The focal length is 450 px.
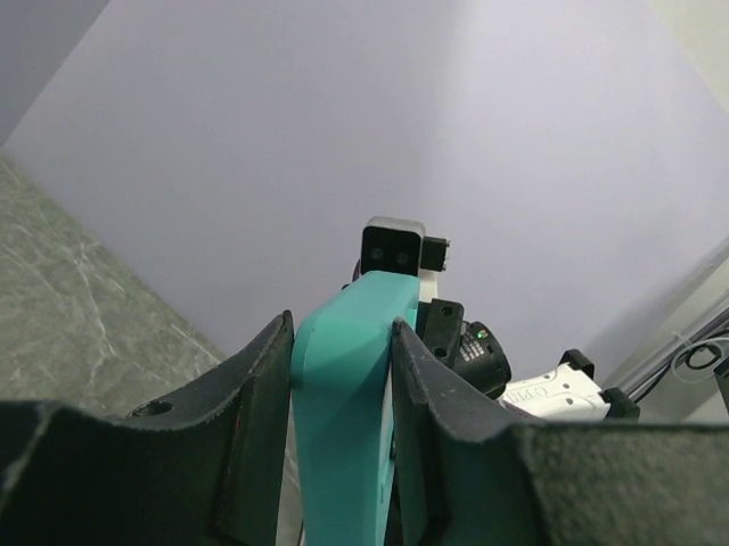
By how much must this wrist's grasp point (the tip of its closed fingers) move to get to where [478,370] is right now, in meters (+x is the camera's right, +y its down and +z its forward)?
(0.094, 0.054, 0.187)

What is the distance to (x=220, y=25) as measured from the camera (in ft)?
2.17

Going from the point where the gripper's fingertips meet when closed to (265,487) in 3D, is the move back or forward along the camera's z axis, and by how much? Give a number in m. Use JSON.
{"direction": "back", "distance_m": 0.052}

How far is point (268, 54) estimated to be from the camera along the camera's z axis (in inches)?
26.36

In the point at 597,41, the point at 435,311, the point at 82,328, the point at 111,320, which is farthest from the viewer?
the point at 597,41

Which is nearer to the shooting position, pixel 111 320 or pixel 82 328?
pixel 82 328

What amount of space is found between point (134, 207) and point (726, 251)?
38.23 inches

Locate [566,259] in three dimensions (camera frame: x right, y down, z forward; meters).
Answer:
(0.337, -0.027, 0.735)

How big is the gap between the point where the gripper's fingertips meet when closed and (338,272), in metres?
0.58

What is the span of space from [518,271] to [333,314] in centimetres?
64.9

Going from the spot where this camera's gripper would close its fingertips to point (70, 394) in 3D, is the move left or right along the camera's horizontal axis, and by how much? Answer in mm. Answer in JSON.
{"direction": "left", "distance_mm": 296}

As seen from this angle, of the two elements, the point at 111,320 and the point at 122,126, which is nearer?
the point at 111,320

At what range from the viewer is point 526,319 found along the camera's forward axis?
0.76 meters

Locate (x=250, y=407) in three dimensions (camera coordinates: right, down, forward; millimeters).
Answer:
(-21, 25, 83)

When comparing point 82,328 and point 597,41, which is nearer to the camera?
point 82,328

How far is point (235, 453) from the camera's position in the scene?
0.07 metres

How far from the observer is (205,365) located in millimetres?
671

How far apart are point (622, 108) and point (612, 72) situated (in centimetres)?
5.7

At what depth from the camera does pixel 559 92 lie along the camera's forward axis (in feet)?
2.23

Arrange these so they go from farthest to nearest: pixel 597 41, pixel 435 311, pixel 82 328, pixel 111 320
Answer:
1. pixel 597 41
2. pixel 111 320
3. pixel 82 328
4. pixel 435 311

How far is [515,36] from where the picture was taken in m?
0.66

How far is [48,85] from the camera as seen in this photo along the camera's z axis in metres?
0.69

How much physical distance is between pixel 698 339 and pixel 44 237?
98.2 cm

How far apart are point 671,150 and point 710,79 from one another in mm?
113

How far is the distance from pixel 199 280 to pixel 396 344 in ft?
2.23

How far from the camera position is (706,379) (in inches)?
26.64

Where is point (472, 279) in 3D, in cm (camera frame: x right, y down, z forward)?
(18.2, 0.5, 74.3)
